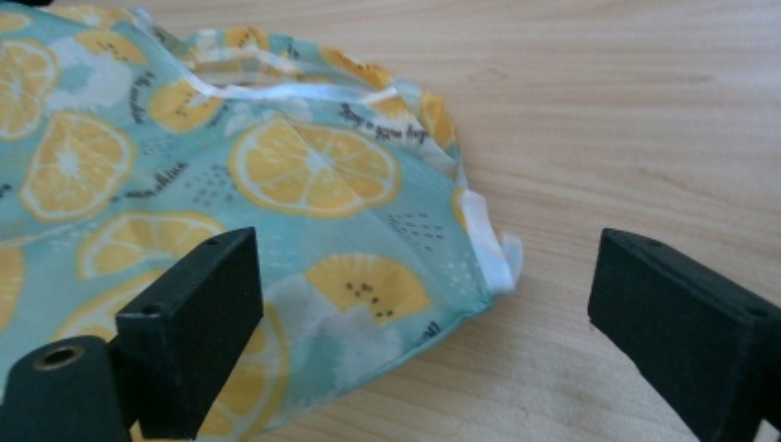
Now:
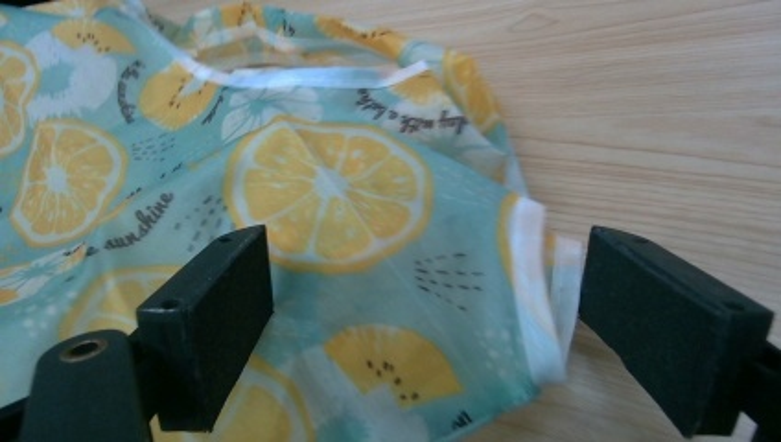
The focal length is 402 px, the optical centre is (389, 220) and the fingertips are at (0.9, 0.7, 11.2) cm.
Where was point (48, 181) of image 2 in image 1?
[60, 164]
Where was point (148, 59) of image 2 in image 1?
[159, 73]
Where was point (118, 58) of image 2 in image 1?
[133, 67]
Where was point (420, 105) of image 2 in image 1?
[392, 120]
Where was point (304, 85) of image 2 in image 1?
[298, 96]
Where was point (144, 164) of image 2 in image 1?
[151, 158]
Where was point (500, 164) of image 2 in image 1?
[452, 171]
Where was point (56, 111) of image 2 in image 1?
[73, 105]
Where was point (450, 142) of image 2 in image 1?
[414, 148]
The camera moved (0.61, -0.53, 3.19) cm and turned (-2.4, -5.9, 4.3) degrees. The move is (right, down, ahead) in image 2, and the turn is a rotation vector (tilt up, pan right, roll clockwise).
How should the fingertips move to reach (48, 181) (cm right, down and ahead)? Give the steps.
Match in image 1: (60, 164)
Lens distortion: small
Corrected for the turn = (60, 164) rotated by (2.4, 5.9, -4.3) degrees = (119, 173)
Disparity in x = 119 − 48 = 71 px
Pixels from centre = 119 − 389 = -270 px
Depth = (focal length × move right − pixels from centre × move ahead) / disparity = (402 × 0.61 − (-270) × 3.19) / 71 = (245.22 − (-861.3)) / 71 = 1106.52 / 71 = 15.6 cm
Right of the camera ≈ -13.4 cm
Down from the camera ≈ -1.5 cm
From the fingertips = (right, down, depth) − fingertips = (-13.4, -1.5, 15.6) − (0.9, 0.7, 11.2) = (-14.3, -2.2, 4.4) cm
Between the fingers? no
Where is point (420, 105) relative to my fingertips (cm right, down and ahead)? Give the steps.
Match in image 1: (392, 120)
Lens distortion: small
Corrected for the turn = (392, 120) rotated by (2.4, 5.9, -4.3) degrees = (426, 100)
Disparity in x = 426 − 420 = 6 px, too small to triangulate
Depth ≈ 15.4 cm
Right of the camera = (x − centre x) × depth / focal length = (420 − 389) × 15.4 / 402 = 1.2 cm
Down from the camera = (y − centre y) × depth / focal length = (105 − 220) × 15.4 / 402 = -4.4 cm
From the fingertips = (right, down, depth) − fingertips = (1.2, -4.4, 15.4) − (0.9, 0.7, 11.2) = (0.3, -5.1, 4.2) cm
Between the fingers? no
